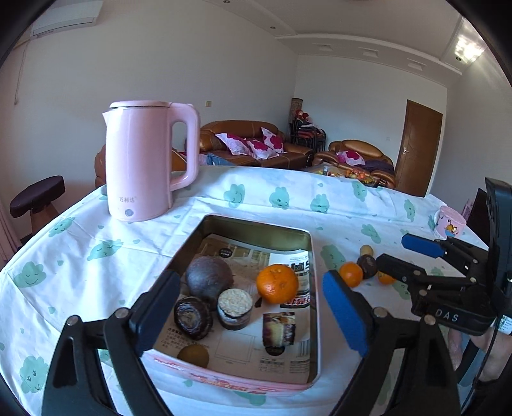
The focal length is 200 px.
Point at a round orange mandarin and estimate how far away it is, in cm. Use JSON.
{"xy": [277, 283], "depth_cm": 18.8}
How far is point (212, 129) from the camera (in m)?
2.36
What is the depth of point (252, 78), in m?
2.76
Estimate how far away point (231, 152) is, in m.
2.19
